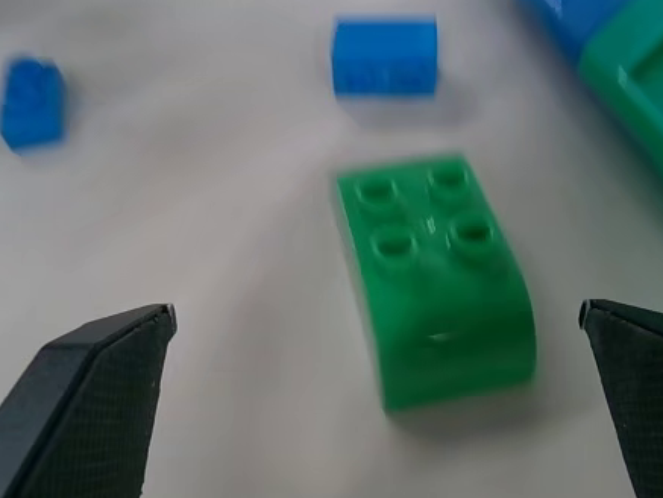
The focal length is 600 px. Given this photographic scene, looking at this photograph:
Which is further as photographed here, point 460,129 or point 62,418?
point 460,129

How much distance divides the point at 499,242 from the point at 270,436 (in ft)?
0.201

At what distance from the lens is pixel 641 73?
136 mm

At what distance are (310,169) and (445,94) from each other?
53 millimetres

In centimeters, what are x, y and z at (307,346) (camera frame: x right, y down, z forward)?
(-0.5, 2.2, 13.5)

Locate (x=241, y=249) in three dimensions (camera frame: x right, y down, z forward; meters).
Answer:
(-0.023, 0.000, 0.154)

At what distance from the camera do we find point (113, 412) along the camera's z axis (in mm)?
76

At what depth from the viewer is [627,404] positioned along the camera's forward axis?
86mm

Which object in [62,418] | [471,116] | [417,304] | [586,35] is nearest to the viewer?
[62,418]

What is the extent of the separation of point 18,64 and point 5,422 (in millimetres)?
161

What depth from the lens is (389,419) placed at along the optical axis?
123 millimetres

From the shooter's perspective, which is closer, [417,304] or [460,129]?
[417,304]

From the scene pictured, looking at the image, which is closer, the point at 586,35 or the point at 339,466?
the point at 339,466

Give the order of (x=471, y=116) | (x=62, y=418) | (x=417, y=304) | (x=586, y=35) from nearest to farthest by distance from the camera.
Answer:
(x=62, y=418), (x=417, y=304), (x=586, y=35), (x=471, y=116)

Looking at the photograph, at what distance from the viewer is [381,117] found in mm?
186

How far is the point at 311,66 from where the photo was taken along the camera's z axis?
207 mm

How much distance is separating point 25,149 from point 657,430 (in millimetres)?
179

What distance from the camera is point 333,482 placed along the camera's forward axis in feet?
0.378

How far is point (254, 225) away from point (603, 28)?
0.325 ft

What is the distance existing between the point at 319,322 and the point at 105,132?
0.322ft

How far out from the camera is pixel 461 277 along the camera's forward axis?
0.118 meters

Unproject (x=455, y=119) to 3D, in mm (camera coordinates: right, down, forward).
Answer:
(38, -40, 184)

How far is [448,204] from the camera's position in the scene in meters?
0.131
